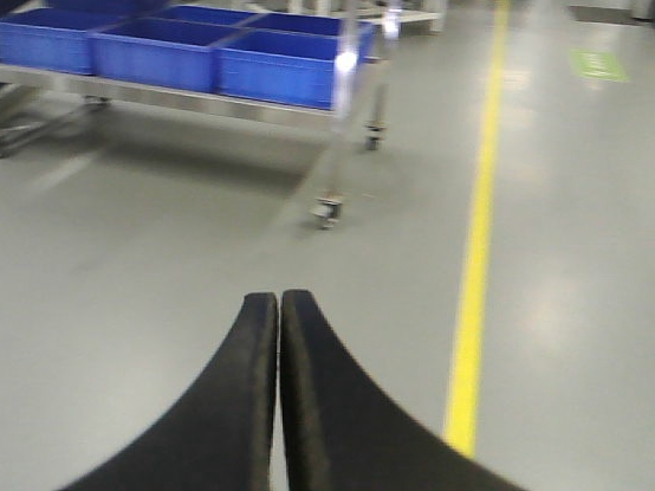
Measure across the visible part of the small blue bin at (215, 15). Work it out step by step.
Real span ~ 38.0 cm
Endpoints: (163, 10), (248, 19)
Span in the image = sqrt((248 - 163)**2 + (19 - 10)**2) = 85 px
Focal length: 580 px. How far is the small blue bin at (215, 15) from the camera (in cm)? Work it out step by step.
Depth = focal length * real span / span in the image = 580 * 38.0 / 85 = 259.3 cm
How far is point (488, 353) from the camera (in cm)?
148.1
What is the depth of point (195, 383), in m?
0.082
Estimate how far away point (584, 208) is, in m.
2.180
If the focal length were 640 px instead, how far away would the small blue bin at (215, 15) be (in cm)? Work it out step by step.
Depth = focal length * real span / span in the image = 640 * 38.0 / 85 = 286.1 cm
